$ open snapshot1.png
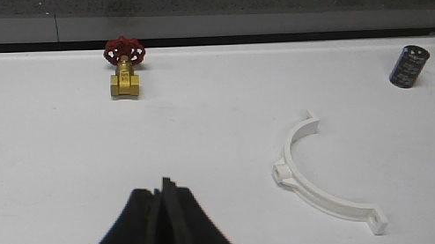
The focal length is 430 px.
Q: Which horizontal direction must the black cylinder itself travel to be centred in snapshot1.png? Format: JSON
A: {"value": "left"}
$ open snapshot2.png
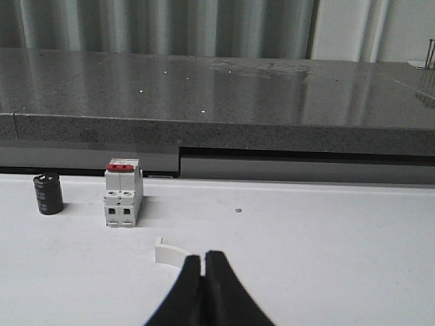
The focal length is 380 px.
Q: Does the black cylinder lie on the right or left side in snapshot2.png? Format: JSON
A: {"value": "left"}
